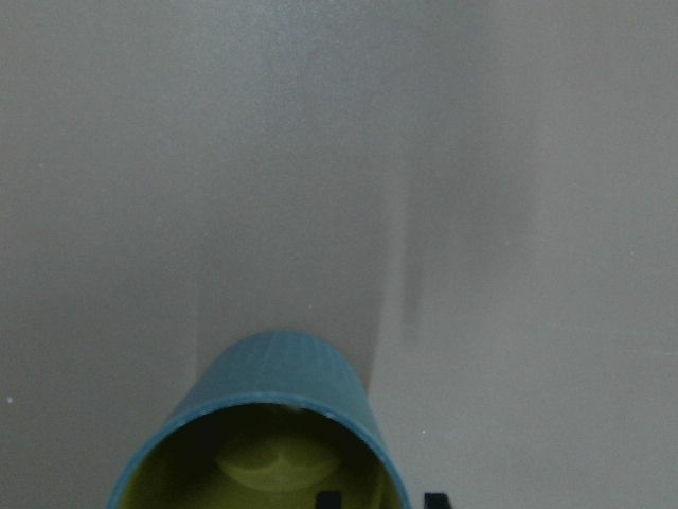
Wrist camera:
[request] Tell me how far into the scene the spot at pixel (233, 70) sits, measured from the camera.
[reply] Approximately 213 mm.
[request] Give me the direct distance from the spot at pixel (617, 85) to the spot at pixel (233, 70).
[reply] About 175 mm apart.
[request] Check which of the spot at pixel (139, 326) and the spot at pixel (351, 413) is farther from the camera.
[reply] I'd go with the spot at pixel (139, 326).
